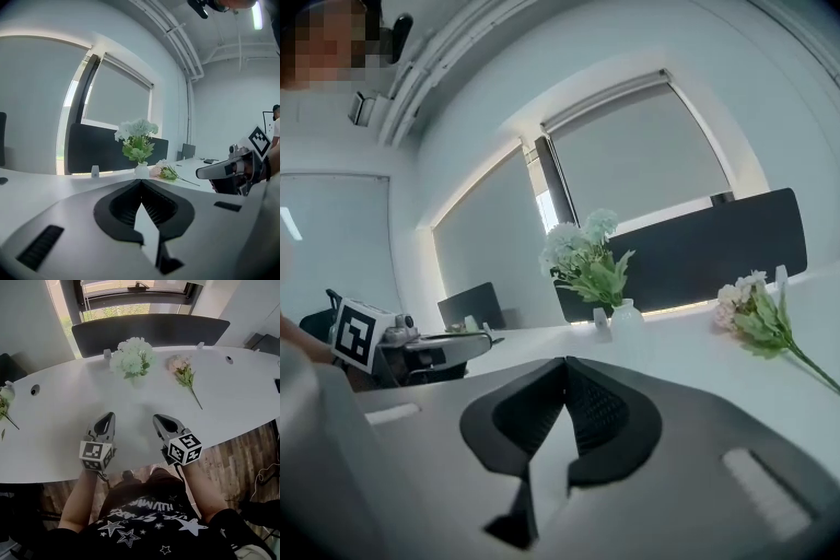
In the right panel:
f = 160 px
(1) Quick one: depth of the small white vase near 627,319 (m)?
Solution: 0.250 m
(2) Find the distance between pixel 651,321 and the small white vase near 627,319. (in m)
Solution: 0.227 m
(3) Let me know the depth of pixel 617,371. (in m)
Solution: 0.083 m
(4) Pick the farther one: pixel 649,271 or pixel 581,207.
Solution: pixel 581,207
